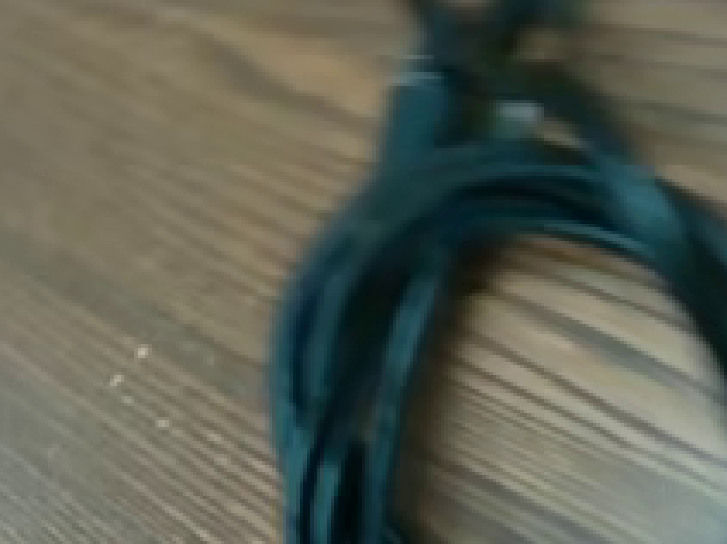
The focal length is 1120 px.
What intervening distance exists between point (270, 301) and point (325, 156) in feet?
0.116

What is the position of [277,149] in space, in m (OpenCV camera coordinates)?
(-0.020, -0.028, 0.266)

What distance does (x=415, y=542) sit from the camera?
222mm

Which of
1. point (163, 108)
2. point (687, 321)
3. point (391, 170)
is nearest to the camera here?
point (687, 321)

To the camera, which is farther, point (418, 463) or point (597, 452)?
point (418, 463)

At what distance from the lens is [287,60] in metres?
0.271

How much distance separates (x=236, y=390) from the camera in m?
0.258

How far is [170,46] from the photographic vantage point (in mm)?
296

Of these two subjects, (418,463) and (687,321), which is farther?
(418,463)

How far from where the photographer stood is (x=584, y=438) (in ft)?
0.677

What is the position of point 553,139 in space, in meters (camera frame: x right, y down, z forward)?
(0.037, -0.026, 0.218)

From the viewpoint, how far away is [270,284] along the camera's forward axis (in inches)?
10.20

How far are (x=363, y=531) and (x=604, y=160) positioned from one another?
0.082 m

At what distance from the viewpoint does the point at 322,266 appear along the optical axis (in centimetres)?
22.0

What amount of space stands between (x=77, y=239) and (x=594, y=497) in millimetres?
162

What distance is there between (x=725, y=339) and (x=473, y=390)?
0.178 feet

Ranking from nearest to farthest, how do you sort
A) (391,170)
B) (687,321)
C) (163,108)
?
1. (687,321)
2. (391,170)
3. (163,108)

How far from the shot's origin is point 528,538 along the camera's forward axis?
0.208 metres

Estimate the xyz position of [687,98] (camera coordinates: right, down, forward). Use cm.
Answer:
(6.1, -3.2, 20.9)

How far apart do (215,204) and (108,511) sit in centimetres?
7.9

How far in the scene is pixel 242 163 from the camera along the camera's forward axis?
0.272 m

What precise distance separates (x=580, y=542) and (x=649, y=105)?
0.084 metres
